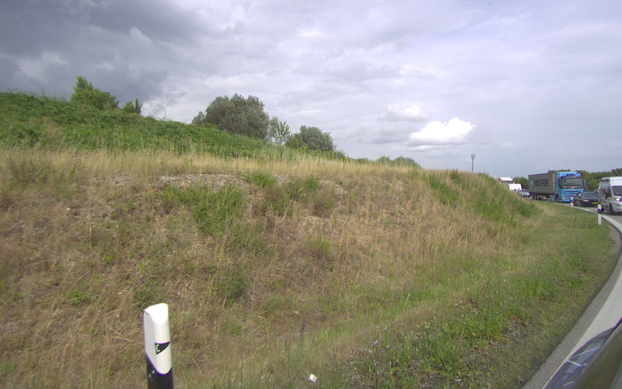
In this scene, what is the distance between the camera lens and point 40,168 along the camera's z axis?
5.74 m

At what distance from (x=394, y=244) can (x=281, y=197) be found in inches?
126

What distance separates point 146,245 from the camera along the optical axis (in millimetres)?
5223

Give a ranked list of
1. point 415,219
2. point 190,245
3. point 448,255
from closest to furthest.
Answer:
point 190,245, point 448,255, point 415,219

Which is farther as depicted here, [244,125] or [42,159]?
[244,125]

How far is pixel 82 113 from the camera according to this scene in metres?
18.0

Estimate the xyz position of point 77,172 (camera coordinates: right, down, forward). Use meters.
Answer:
(-4.40, -0.39, 6.29)

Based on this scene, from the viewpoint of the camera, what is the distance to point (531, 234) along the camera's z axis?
1249 cm

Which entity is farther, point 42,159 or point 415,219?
point 415,219

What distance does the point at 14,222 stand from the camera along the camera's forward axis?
4.74 m

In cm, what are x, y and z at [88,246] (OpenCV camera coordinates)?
(-319, 71, 479)

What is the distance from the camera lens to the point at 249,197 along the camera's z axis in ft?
24.7

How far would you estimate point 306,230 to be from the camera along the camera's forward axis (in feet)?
24.5

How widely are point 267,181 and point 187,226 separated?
2.63 metres

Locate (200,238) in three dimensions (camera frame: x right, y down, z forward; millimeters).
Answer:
(-1919, 738, 5851)

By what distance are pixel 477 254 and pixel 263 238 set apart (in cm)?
665

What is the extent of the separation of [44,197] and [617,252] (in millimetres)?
12976

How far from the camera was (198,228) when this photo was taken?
6.09 m

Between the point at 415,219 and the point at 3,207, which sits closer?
the point at 3,207

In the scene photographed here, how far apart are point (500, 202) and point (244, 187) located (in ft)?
47.4

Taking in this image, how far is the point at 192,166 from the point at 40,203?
11.7 ft

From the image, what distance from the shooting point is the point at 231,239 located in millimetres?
6030

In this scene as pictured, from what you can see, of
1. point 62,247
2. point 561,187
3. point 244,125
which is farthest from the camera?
point 244,125
